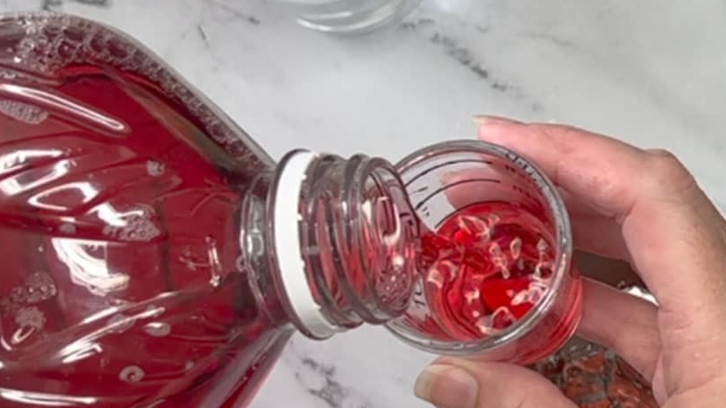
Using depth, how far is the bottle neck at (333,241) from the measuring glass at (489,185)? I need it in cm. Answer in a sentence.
Taking depth into account, the bottle neck at (333,241) and the measuring glass at (489,185) are 8.0 cm apart.
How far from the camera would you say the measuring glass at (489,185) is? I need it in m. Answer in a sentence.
The measuring glass at (489,185) is at a depth of 0.427 m.
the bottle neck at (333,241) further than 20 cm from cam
yes
